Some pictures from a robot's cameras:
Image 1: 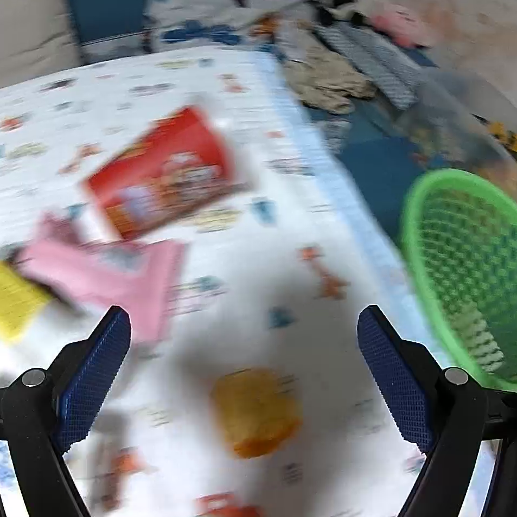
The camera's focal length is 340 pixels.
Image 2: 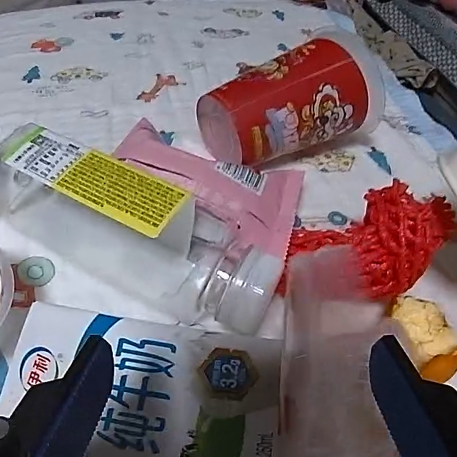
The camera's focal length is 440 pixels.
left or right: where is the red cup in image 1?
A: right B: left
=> B
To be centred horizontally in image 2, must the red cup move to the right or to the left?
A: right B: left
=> B
